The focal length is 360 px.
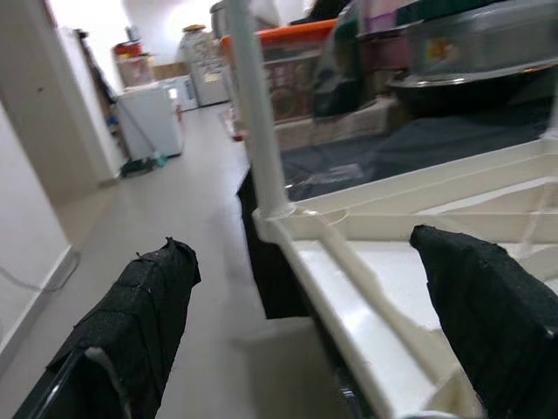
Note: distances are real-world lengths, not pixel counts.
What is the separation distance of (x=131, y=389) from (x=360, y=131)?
1.22 meters

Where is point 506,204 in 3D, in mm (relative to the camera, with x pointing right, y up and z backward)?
(271, 2, -441)

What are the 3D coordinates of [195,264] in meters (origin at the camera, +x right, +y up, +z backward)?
(-0.026, -0.017, -0.104)

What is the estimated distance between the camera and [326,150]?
828 mm

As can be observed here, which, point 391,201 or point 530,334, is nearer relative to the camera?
point 530,334

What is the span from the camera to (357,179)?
635 mm

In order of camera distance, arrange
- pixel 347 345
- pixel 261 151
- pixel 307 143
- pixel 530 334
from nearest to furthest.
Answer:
pixel 530 334, pixel 347 345, pixel 261 151, pixel 307 143

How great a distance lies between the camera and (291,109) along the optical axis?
118.4 centimetres

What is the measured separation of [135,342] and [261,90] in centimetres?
36.2

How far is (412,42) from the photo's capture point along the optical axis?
1023 mm

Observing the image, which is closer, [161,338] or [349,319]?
[161,338]

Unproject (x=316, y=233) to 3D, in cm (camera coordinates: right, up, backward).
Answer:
(3.8, -3.3, -44.1)

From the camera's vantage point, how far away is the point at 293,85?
115.5 centimetres

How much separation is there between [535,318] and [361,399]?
0.749 feet

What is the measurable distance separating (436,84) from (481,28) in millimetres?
145

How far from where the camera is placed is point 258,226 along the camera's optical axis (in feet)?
1.56

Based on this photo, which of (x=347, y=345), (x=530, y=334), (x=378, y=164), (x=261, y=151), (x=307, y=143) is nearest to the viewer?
(x=530, y=334)

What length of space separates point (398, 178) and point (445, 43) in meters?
0.61

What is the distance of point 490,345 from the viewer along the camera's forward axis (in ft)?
0.24

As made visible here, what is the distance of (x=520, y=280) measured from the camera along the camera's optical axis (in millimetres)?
70

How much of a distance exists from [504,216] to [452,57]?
0.68m

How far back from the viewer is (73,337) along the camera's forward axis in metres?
0.06

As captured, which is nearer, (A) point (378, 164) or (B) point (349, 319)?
(B) point (349, 319)
